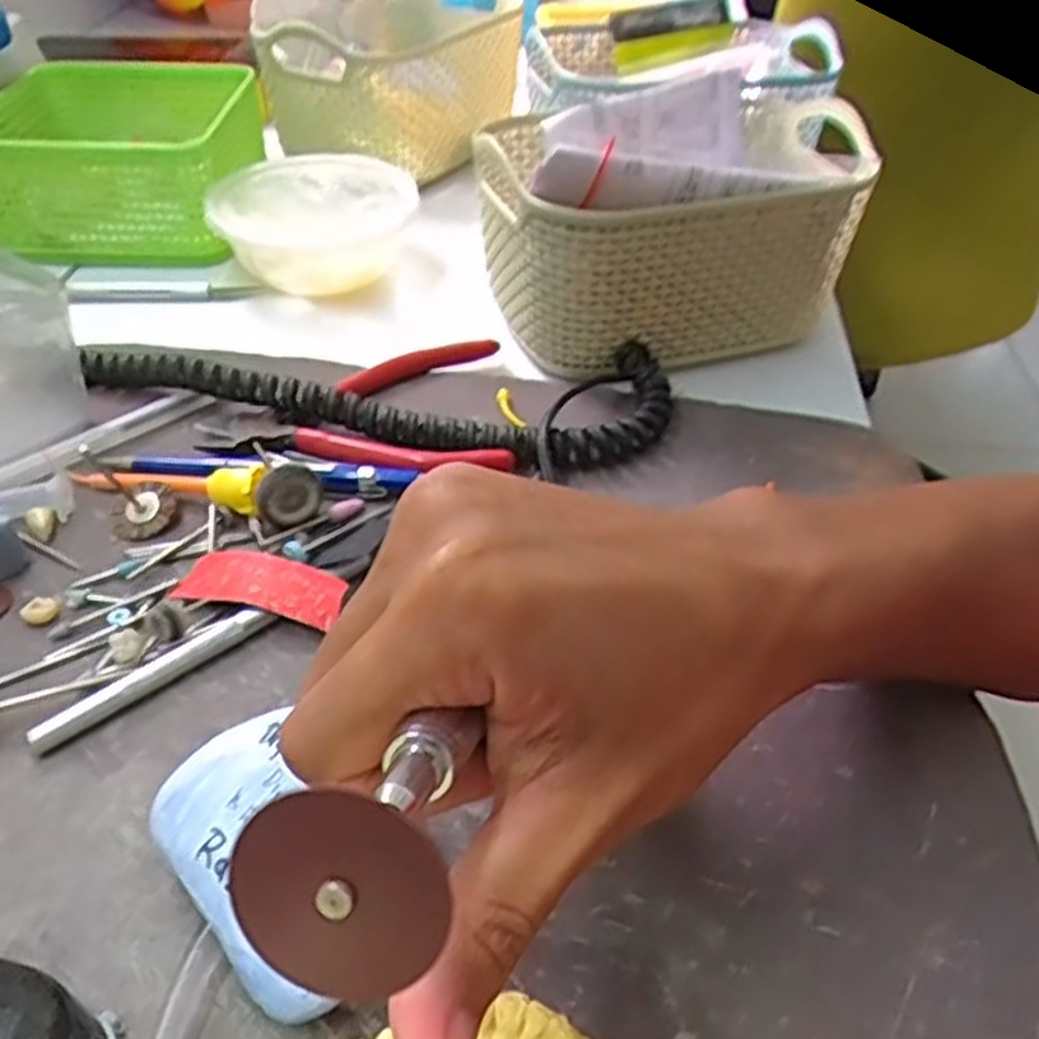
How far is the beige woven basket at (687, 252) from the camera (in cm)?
43.8
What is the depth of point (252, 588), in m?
0.30
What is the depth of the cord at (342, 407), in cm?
38.1
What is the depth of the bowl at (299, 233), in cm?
48.3
